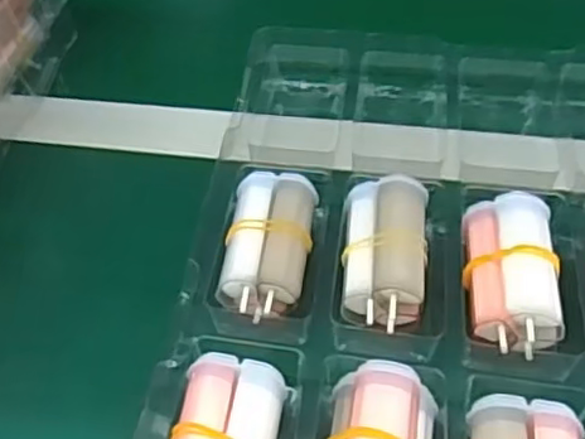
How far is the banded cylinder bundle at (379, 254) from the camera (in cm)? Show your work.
Endpoints: (392, 175), (390, 334)
Physical span ≈ 7.0 cm
Span in pixels = √((392 − 390)² + (334 − 175)²) = 159 px
Focal length ≈ 750 px
Distance = focal length × physical span ÷ span in pixels = 750 × 7.0 ÷ 159 = 33.0 cm
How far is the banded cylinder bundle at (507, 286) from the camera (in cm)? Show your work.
Endpoints: (514, 190), (526, 360)
Physical span ≈ 7.1 cm
Span in pixels = √((526 − 514)² + (360 − 190)²) = 170 px
Distance = focal length × physical span ÷ span in pixels = 750 × 7.1 ÷ 170 = 31.3 cm
